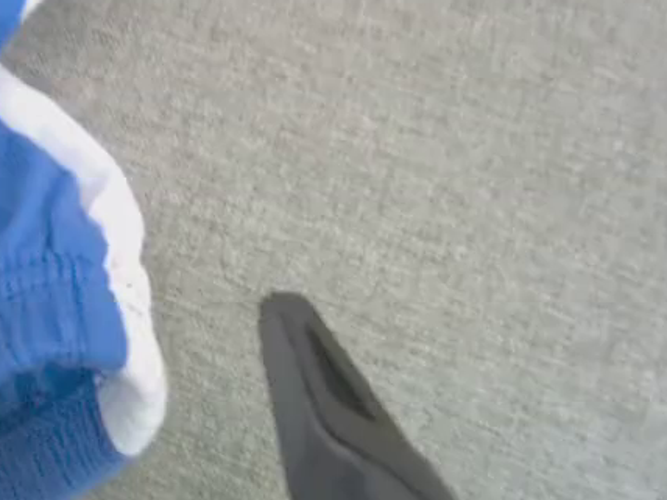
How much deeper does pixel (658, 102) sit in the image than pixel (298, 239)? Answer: approximately 2.5 centimeters
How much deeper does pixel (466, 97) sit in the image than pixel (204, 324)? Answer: approximately 2.2 centimeters
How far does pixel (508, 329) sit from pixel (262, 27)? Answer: approximately 7.0 centimeters
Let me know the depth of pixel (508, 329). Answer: approximately 15.1 centimeters
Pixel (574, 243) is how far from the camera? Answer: approximately 15.8 centimeters
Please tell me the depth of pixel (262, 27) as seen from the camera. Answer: approximately 15.0 centimeters
